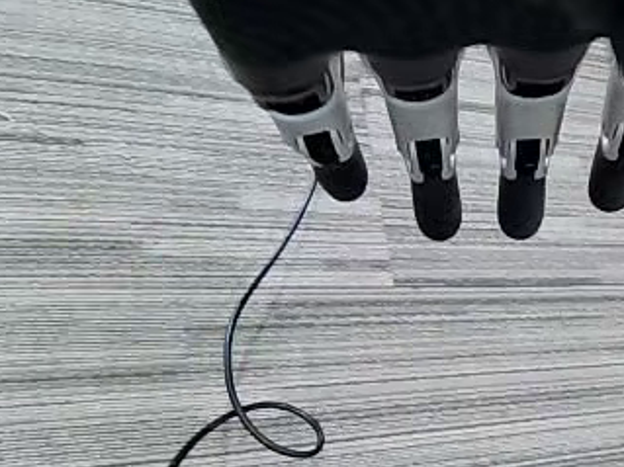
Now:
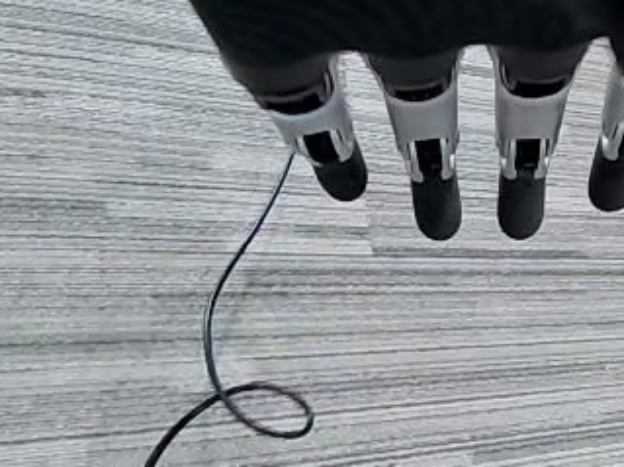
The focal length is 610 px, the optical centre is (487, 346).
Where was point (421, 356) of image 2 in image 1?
[441, 382]
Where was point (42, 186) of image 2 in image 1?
[81, 228]
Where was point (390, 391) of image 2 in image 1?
[412, 417]
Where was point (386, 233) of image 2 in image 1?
[406, 265]
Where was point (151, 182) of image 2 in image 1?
[184, 222]
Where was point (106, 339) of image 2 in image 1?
[141, 371]
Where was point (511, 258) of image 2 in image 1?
[527, 286]
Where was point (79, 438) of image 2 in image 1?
out of view
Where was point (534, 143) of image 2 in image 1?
on the gripper
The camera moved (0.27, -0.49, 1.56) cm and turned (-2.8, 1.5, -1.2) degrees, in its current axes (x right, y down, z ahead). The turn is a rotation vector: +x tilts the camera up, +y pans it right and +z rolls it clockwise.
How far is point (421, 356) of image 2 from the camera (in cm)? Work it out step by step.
Match in image 1: (441, 382)
Lens distortion: small
Corrected for the turn = (441, 382) rotated by (2.8, -1.5, 1.2) degrees = (425, 351)
Parallax in y = 351 - 356 = -5 px, too small to triangulate
Depth: about 65.7 cm
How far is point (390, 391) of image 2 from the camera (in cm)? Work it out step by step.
Match in image 1: (412, 417)
Lens distortion: small
Corrected for the turn = (412, 417) rotated by (2.8, -1.5, 1.2) degrees = (395, 385)
Parallax in y = 385 - 391 = -6 px, too small to triangulate
Depth: about 62.8 cm
